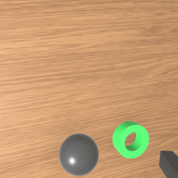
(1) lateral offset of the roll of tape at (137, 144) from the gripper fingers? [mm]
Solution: right: 96 mm
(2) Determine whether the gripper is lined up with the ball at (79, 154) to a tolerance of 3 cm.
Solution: no
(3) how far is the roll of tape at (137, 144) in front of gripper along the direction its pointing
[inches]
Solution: 7.2 in
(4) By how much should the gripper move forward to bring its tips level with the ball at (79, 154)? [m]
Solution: 0.112 m
